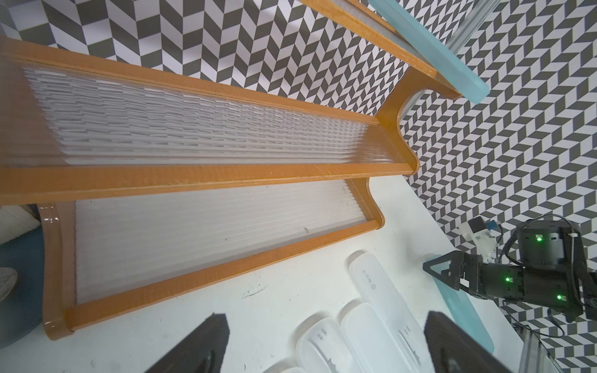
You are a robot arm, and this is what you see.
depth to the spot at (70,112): 15.9cm
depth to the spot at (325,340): 30.6cm
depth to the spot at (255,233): 33.7cm
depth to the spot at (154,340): 22.6cm
